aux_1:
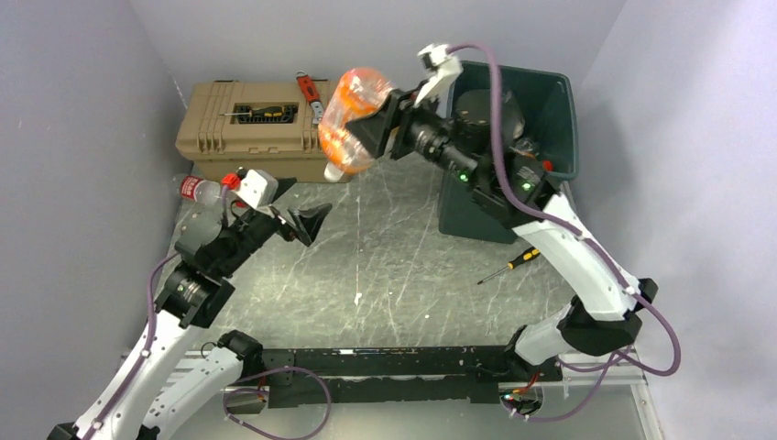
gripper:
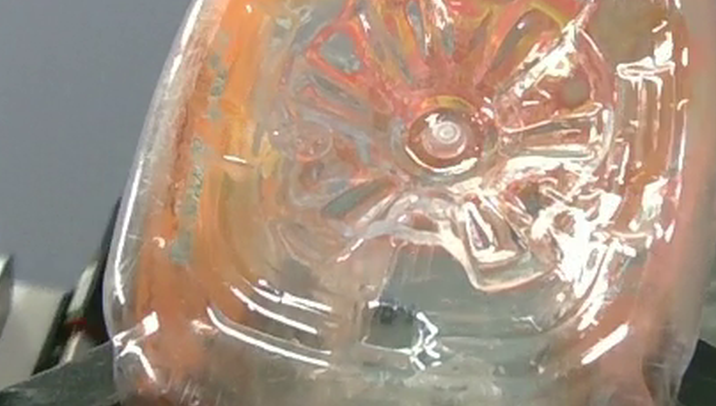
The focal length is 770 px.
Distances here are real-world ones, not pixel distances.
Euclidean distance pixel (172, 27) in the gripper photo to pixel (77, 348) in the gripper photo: 45.2 centimeters
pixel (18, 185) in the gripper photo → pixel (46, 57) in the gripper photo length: 11.4 centimeters
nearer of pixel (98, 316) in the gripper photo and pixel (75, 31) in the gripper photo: pixel (98, 316) in the gripper photo
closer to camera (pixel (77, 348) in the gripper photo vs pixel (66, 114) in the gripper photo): pixel (77, 348) in the gripper photo
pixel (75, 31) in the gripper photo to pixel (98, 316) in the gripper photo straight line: 42.2 centimeters
